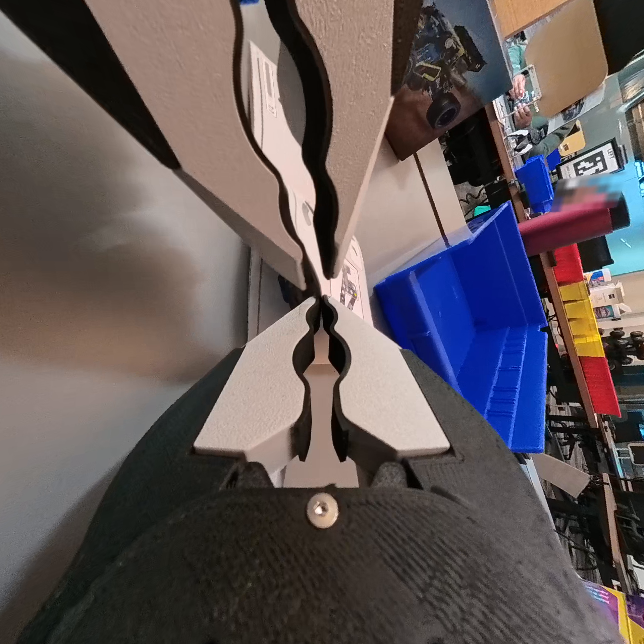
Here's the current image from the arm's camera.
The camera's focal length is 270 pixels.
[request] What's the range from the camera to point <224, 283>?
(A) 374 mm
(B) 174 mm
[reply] B
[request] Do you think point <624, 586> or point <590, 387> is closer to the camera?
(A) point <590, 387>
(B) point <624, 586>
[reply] A
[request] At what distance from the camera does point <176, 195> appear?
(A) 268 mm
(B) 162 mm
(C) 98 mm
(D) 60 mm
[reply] B
